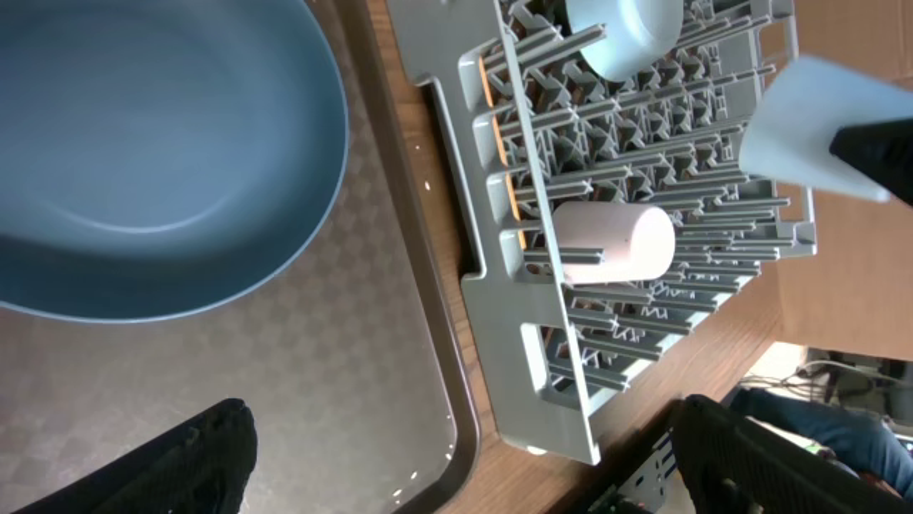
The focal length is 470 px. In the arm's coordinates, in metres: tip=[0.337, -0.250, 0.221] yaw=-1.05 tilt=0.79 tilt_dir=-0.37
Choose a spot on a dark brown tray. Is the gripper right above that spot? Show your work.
Dark brown tray: at (331, 347)
Going straight down, the gripper lands at: (224, 315)
Offset right in the picture ≈ 0.066 m
Offset up in the picture ≈ -0.026 m
Picture right, in the arm's axes = (cos(yaw), sin(yaw)) = (cos(-1.05), sin(-1.05)) = (0.498, -0.867)
Picture up, in the arm's axes = (-sin(yaw), cos(yaw)) = (0.867, 0.498)
Move = offset right * picture right + offset up * picture up = 0.066 * (0.498, -0.867) + (-0.026) * (0.867, 0.498) = (0.010, -0.070) m
Target = tip + move = (0.337, -0.250) + (0.010, -0.070) = (0.347, -0.320) m
Length of the move = sqrt(0.010^2 + (-0.070)^2) = 0.071 m
Lined up (within 0.02 m)? 0.071 >= 0.02, so no
